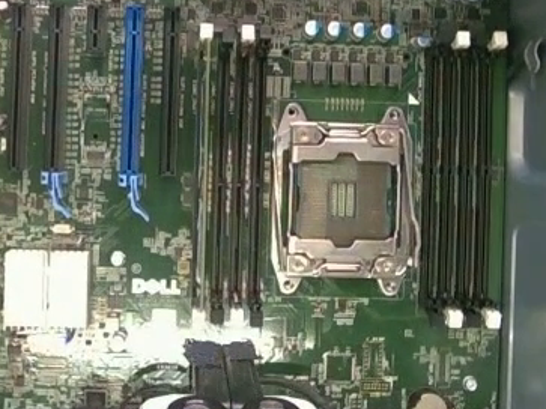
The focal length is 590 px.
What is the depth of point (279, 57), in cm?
32.6
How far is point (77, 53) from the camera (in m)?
0.324
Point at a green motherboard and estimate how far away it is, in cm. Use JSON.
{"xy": [134, 202], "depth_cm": 31.4}
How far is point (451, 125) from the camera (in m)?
0.325
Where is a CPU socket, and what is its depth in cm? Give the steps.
Pixel: (345, 220)
Endpoints: (344, 277), (348, 124)
Size in pixels = sqrt((348 - 344)**2 + (277 - 124)**2) = 153 px
Actual size ~ 8.3 cm
Distance from the camera = focal length * actual size / size in pixels = 590 * 8.3 / 153 = 32.0 cm
